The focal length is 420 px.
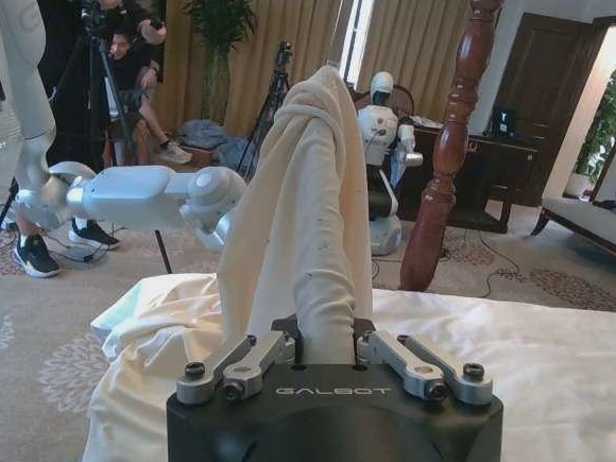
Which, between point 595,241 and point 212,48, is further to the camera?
point 212,48

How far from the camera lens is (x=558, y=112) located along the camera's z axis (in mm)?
4765

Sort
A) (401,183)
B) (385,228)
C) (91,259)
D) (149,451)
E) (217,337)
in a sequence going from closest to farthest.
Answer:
1. (149,451)
2. (217,337)
3. (91,259)
4. (385,228)
5. (401,183)

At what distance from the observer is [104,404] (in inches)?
23.10

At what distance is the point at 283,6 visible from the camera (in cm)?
471.5

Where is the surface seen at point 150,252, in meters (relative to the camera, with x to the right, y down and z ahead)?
(-0.870, 0.117, 2.271)

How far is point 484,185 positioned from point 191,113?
3277mm

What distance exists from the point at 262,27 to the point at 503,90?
280.9cm

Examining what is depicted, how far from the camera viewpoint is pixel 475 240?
3.558 m

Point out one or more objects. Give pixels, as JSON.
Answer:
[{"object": "clothes", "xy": [308, 187]}]

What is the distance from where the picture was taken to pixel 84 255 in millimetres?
2030

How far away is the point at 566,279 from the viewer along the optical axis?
3.077 m

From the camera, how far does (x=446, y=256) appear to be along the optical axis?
3.101 metres

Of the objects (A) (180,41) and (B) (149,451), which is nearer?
(B) (149,451)

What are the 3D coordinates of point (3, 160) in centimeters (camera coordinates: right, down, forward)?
(-32.3, -7.4, 43.0)

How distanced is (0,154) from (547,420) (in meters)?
0.850

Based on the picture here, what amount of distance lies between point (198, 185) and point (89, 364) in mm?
1162

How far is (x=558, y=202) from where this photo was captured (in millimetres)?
3722
